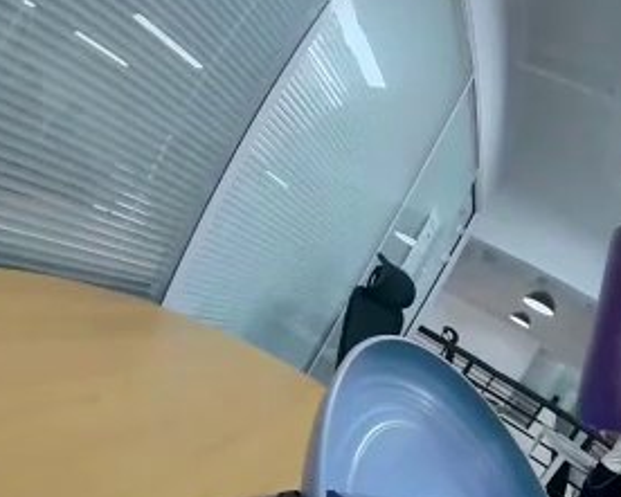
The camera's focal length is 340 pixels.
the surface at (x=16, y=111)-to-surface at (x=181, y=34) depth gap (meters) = 0.176
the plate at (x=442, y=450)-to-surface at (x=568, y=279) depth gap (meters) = 2.891
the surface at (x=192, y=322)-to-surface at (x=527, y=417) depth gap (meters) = 2.182
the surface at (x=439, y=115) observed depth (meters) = 1.711
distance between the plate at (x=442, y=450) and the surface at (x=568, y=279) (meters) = 3.864
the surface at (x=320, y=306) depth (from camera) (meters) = 1.560
